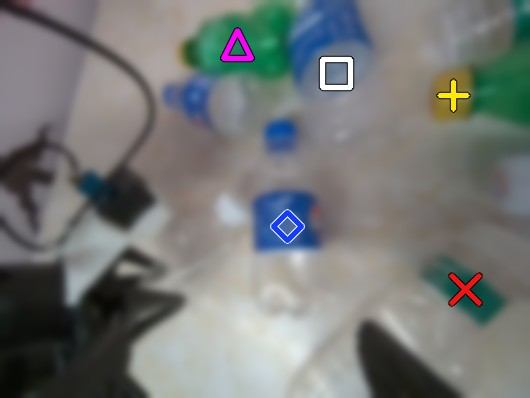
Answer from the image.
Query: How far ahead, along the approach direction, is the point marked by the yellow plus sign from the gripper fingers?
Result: 10 centimetres
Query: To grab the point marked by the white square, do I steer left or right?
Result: right
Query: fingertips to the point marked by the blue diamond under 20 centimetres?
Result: yes
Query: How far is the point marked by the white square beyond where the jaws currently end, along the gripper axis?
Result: 14 centimetres
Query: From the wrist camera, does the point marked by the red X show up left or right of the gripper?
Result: right
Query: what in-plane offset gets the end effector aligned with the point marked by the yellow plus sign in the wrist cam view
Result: right 13 centimetres, up 8 centimetres
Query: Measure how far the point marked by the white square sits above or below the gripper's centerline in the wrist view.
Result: up 9 centimetres
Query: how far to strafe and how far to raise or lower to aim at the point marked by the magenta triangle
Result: left 0 centimetres, up 11 centimetres
